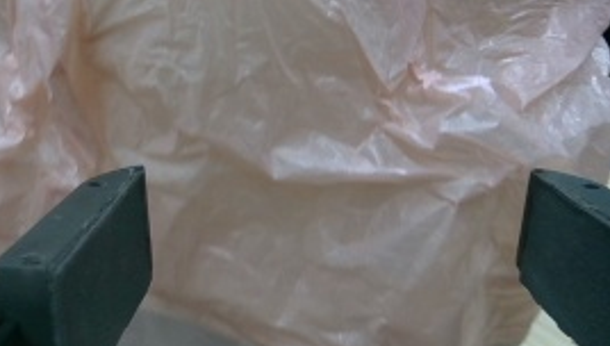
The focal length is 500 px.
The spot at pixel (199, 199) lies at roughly 12.8 cm from the camera.
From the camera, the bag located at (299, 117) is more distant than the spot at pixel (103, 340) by 4.2 cm.
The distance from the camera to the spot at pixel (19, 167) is 12.6 cm.
